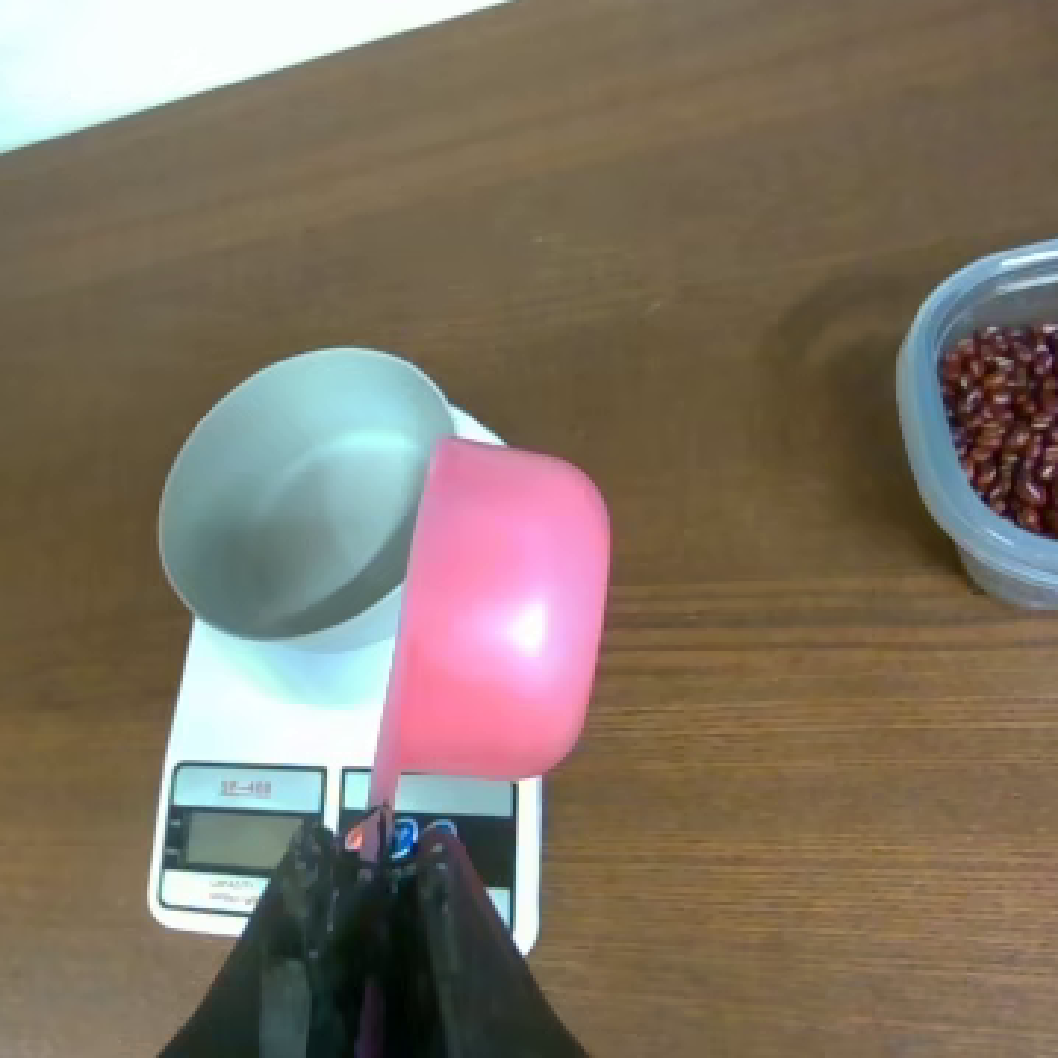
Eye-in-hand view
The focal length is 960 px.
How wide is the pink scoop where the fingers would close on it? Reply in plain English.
Approximately 2.3 cm.
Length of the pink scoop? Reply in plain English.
It measures roughly 3.9 cm.
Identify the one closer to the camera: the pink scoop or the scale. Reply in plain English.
Looks like the pink scoop.
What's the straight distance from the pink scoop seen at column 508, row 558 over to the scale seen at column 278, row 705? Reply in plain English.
I'd say 28.8 cm.
